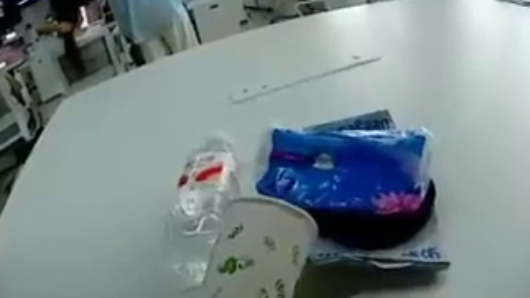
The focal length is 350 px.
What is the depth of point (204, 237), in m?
0.26
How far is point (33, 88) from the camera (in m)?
3.67
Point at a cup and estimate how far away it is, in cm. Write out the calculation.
Pixel: (264, 242)
Opposite edges: (212, 254), (297, 282)
Size in the image = sqrt((297 - 212)^2 + (282 - 254)^2) = 89 px
Actual size: about 5.2 cm
Distance = focal length * actual size / size in the image = 350 * 5.2 / 89 = 20.4 cm
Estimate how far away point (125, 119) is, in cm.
59.5
